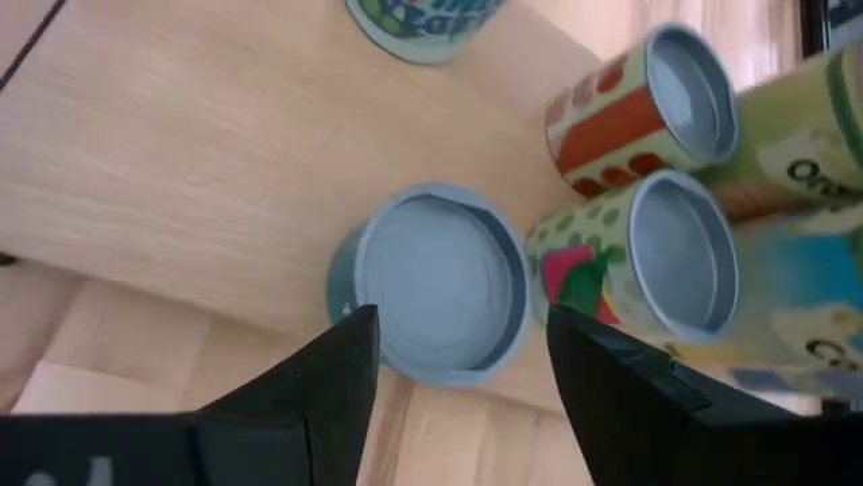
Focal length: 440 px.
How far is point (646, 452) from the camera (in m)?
0.067
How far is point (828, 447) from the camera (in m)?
0.040
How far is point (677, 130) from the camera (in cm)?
17.4
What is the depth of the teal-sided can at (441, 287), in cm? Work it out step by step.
Actual span ≈ 6.3 cm
Endpoints: (366, 222), (516, 352)
Apparent span = sqrt((516 - 366)^2 + (352 - 222)^2) = 198 px
Depth = focal length * actual span / apparent span = 440 * 6.3 / 198 = 14.0 cm
